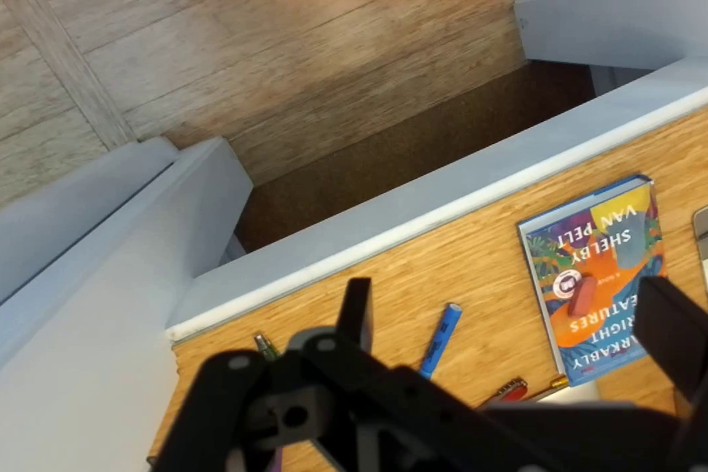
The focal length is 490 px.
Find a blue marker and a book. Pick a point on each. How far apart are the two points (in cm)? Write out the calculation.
Blue marker: at (451, 315), depth ~ 58.9 cm
Book: at (593, 239), depth ~ 56.1 cm
Gap in the image plane ~ 18.5 cm
Depth gap = 58.9 - 56.1 = 2.8 cm
Distance = sqrt(gap in the image plane**2 + depth gap**2) = sqrt(18.5**2 + 2.8**2) = 18.7 cm
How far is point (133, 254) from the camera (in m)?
0.560
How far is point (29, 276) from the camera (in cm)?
51.5
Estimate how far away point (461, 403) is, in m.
0.089
